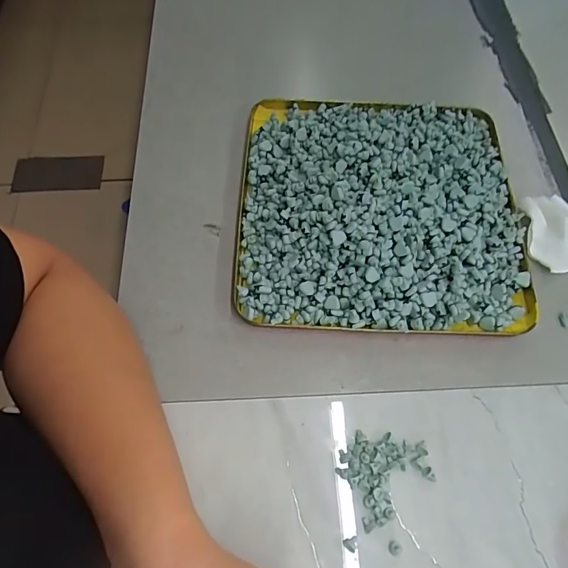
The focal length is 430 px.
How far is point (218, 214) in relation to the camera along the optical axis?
15.39 inches

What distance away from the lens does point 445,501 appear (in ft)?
0.961

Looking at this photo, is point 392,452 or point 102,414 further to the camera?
point 392,452

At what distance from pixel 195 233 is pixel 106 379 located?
0.555 ft

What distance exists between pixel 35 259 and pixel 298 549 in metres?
0.262

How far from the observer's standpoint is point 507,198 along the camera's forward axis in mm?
390

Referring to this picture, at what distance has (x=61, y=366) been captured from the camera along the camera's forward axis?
260 millimetres

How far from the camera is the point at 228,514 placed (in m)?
0.287

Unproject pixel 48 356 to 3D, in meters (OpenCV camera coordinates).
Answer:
(-0.143, 0.044, 0.264)

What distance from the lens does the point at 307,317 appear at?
33.6 centimetres

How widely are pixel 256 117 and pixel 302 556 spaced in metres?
0.382

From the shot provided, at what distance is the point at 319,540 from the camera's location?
0.920 ft

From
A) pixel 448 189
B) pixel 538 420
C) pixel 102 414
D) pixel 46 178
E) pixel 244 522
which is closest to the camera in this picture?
pixel 102 414

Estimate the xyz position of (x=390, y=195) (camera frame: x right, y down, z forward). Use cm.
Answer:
(8.7, -7.2, 35.6)

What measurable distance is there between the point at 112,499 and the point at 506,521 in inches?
9.85

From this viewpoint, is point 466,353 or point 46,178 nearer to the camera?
point 466,353

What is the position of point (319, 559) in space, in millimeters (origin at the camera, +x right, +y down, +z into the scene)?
(23, 175, 275)

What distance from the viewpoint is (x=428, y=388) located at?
327 millimetres

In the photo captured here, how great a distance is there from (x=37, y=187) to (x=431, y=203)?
1.550 metres

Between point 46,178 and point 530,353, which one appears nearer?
point 530,353

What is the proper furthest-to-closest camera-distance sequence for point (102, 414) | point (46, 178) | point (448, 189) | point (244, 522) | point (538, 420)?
1. point (46, 178)
2. point (448, 189)
3. point (538, 420)
4. point (244, 522)
5. point (102, 414)

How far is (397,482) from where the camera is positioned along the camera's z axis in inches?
11.55

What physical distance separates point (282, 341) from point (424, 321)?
112 mm
